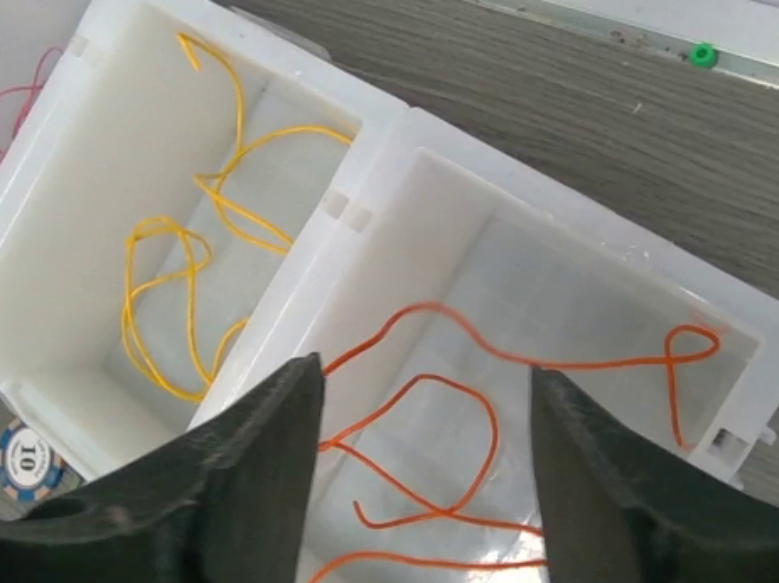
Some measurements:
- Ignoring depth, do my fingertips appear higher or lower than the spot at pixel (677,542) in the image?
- higher
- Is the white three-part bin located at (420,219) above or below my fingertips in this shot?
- above
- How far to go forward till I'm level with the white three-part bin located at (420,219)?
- 7.7 cm
